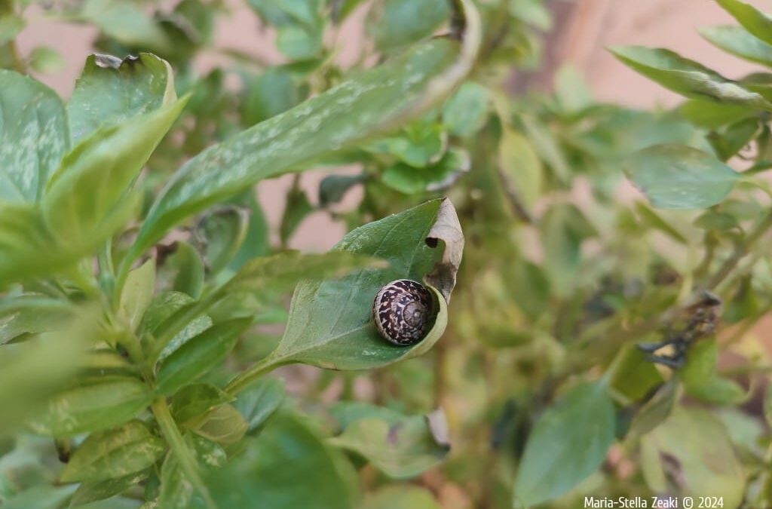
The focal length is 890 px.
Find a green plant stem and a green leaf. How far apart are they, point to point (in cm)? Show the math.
Green plant stem: pixel (252, 375), depth ≈ 18.9 cm
Green leaf: pixel (310, 132), depth ≈ 15.4 cm
Gap across the image ≈ 4.9 cm
Depth gap = 18.9 - 15.4 = 3.5 cm
Distance = √(gap across the image² + depth gap²) = √(4.9² + 3.5²) = 6.0 cm
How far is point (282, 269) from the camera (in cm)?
15.4
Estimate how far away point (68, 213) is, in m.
0.147
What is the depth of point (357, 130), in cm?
14.5
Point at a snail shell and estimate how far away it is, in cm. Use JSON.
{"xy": [404, 312], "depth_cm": 18.0}
